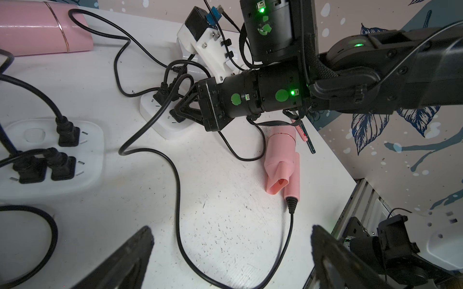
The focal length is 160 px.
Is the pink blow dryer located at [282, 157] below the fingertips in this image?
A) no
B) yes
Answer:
A)
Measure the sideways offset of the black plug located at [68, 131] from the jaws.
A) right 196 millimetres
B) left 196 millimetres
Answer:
B)
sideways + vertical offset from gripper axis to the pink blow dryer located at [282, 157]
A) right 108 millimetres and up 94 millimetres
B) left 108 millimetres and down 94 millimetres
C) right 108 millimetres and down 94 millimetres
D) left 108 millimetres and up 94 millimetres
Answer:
C)
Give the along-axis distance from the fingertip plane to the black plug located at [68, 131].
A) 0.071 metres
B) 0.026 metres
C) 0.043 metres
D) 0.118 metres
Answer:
D)
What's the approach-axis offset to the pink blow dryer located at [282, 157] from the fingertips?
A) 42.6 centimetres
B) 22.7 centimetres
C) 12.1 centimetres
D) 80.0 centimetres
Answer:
B)
